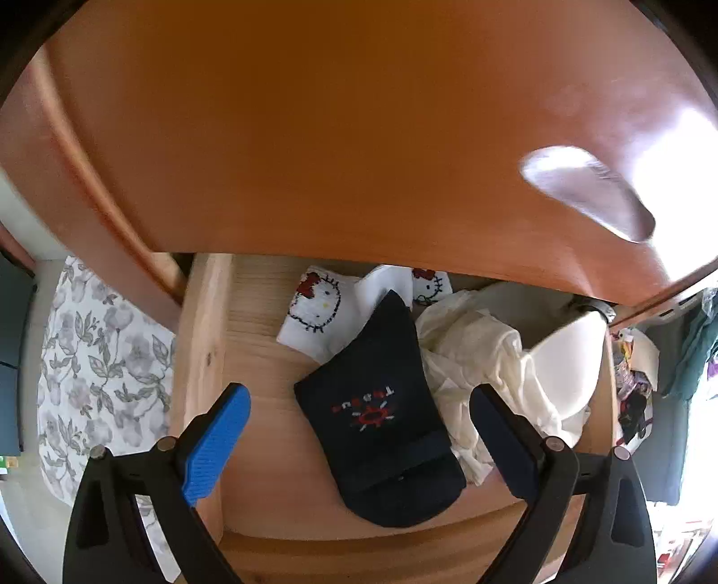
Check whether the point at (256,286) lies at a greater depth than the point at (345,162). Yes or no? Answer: Yes
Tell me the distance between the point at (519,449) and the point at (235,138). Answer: 11.8cm
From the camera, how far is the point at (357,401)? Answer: 16.8cm or so.
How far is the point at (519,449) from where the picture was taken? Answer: About 6.6cm from the camera.
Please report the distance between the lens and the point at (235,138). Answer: It's 5.4cm away.
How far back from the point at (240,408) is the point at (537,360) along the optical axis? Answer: About 4.9cm further away.
